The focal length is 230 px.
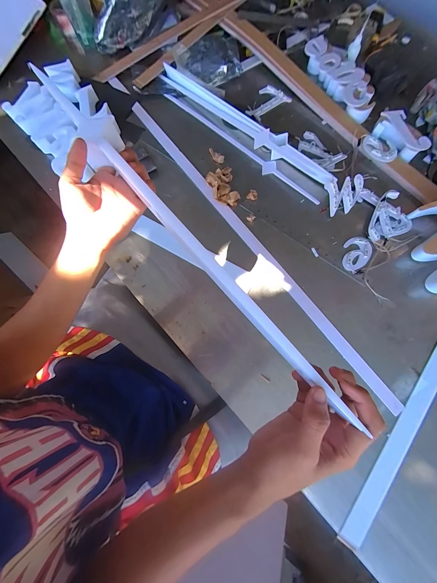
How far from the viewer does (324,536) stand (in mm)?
1172

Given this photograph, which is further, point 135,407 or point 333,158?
point 333,158

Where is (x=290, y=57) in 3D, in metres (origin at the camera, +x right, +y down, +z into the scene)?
(0.226, -0.732, 0.718)

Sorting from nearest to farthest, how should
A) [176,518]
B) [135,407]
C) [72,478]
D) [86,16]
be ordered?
[72,478], [176,518], [135,407], [86,16]

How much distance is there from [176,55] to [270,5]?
0.38m

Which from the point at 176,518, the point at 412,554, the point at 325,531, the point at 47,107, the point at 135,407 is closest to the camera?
the point at 176,518

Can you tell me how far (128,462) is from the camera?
14.10 inches

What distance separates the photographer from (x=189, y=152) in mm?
755

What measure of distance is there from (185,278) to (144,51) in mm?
770

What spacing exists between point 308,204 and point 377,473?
0.62m

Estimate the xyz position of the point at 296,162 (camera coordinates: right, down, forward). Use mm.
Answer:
(210, -346, 617)

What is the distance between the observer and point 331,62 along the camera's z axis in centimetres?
66.3

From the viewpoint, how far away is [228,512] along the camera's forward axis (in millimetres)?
222

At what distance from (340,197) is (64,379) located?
72.5 cm

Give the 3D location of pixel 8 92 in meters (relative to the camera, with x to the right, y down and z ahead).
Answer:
(-0.657, -0.622, 0.719)

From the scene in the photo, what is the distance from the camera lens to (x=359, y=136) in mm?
625

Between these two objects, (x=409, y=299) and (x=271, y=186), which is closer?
(x=409, y=299)

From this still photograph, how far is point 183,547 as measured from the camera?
229 mm

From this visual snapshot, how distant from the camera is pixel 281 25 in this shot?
0.71 metres

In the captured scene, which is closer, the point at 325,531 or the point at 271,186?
the point at 271,186

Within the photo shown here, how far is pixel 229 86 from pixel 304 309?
2.300 ft

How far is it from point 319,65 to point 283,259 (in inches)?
23.62

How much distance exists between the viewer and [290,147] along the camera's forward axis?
0.61 metres
